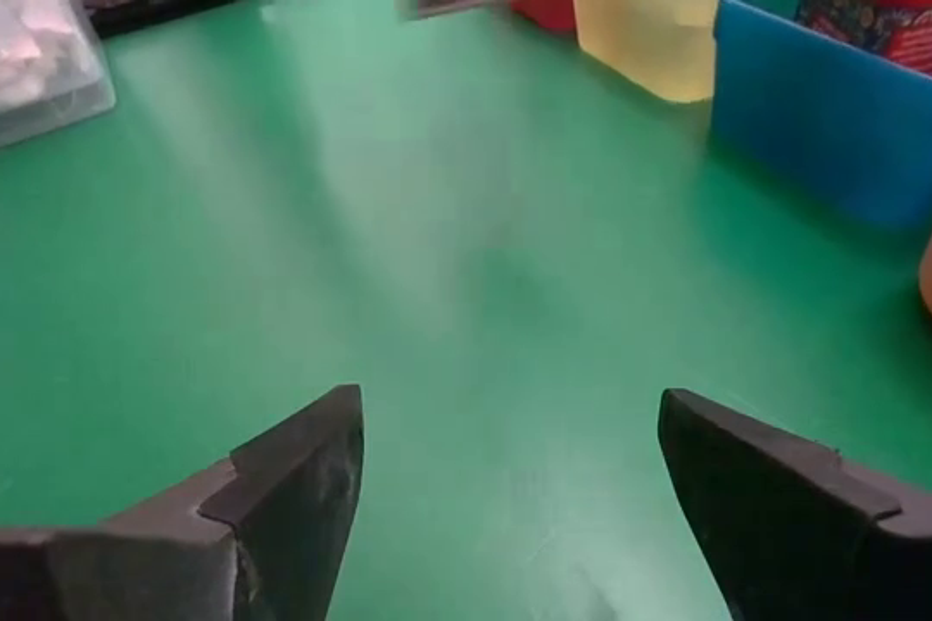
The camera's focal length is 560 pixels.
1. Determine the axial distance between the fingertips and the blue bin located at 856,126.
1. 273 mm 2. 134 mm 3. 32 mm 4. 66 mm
2
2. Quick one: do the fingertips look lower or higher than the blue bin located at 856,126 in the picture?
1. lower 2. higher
1
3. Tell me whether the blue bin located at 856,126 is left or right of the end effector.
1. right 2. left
1
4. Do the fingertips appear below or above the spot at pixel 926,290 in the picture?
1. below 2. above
1
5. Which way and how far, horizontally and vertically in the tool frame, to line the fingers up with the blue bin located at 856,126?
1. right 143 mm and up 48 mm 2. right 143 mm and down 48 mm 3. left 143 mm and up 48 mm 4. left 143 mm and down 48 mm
1
